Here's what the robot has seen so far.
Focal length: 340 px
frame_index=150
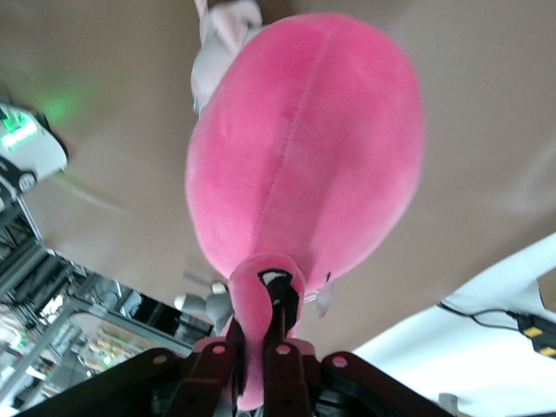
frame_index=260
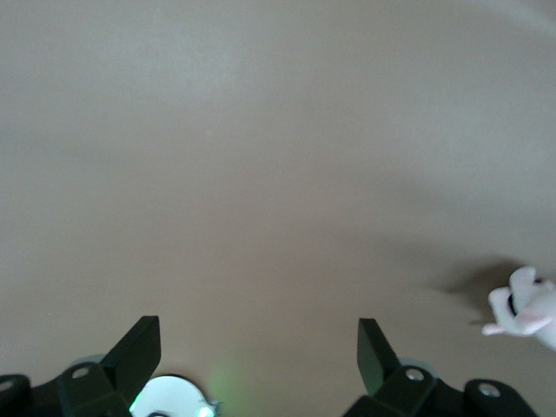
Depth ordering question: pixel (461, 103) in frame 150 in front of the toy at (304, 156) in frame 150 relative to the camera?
Nope.
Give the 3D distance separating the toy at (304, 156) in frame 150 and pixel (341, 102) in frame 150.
1.4 inches.
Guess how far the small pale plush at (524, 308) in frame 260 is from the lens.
20.5 inches.
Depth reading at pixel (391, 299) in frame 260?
24.6 inches.
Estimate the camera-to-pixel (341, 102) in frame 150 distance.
6.7 inches.
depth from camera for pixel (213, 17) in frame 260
20.4 inches.
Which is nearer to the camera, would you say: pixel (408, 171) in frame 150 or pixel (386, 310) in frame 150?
Pixel (408, 171) in frame 150.
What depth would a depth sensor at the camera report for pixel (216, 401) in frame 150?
3.5 inches.
